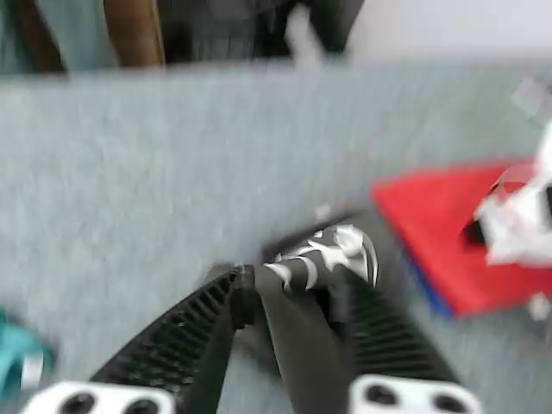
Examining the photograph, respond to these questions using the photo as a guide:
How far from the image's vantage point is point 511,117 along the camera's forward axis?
49.4 cm

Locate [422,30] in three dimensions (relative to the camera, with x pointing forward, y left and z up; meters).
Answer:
(0.910, -0.356, 0.398)

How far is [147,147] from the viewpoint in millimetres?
404

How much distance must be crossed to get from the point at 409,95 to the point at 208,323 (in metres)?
0.460

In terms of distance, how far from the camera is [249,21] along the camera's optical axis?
1324 mm

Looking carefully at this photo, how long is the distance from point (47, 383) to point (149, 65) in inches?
40.32

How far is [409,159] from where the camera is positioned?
446mm

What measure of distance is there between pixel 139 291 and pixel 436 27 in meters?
0.848

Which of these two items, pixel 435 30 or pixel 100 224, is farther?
pixel 435 30

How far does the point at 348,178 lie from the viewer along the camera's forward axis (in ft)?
1.391

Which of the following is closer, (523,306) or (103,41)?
(523,306)

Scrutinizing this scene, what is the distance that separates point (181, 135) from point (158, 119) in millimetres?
31

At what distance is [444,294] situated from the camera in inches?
13.60

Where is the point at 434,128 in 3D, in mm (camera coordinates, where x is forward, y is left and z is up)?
(469, -198, 88)

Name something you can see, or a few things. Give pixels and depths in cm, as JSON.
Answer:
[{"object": "blue shirt", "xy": [427, 289], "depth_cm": 36.4}]

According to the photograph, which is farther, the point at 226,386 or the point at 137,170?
the point at 137,170

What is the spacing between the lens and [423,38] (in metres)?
0.915

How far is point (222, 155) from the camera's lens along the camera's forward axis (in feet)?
1.353
